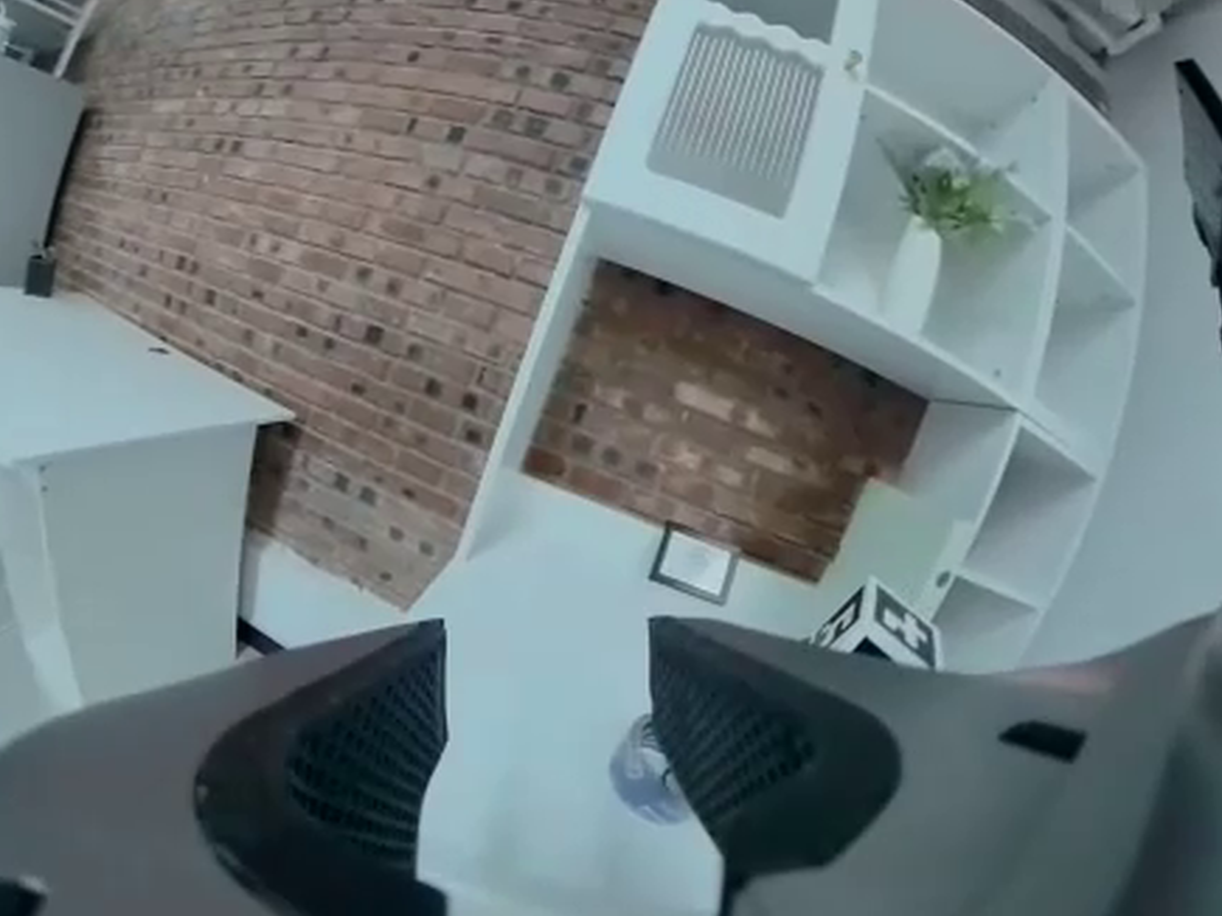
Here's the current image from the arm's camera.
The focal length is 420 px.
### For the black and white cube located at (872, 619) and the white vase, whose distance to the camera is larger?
Probably the white vase.

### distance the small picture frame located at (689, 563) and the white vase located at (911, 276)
That's roughly 62.4 cm.

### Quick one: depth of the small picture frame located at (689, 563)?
About 76.8 cm.

